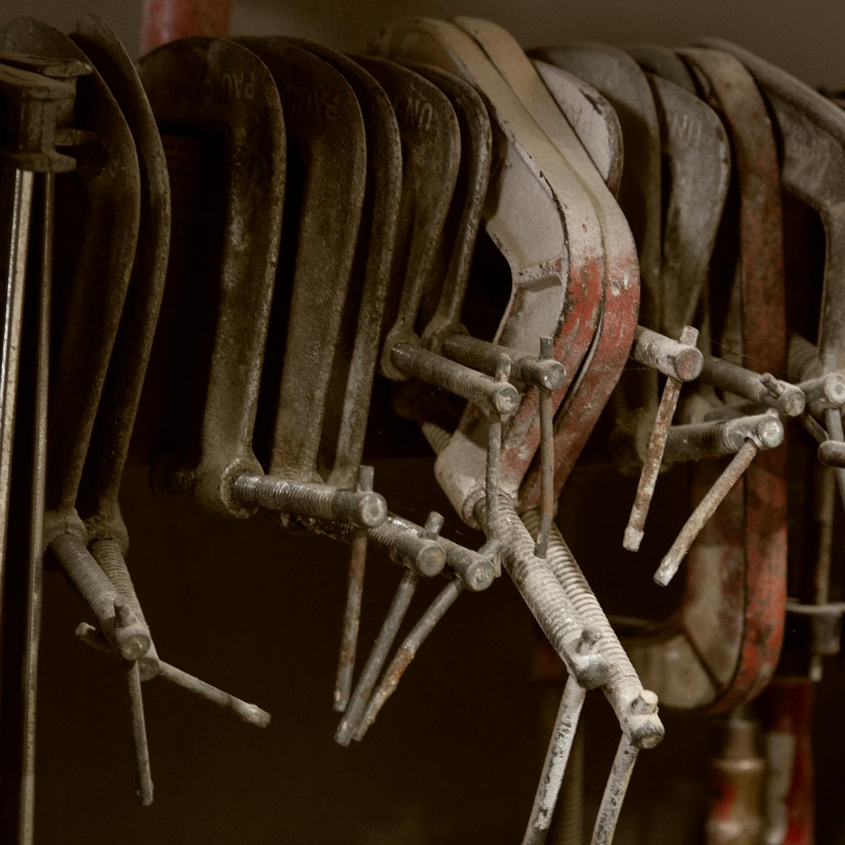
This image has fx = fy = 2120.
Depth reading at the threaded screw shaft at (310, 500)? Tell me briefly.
Estimated at 28.7 in.
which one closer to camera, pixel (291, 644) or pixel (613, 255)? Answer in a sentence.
Pixel (613, 255) is the nearer one.
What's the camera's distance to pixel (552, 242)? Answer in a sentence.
Its depth is about 30.6 in.
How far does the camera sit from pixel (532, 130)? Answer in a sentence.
It's about 31.9 in away.
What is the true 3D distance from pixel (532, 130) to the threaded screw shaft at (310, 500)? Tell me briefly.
Around 6.9 in, point to point.
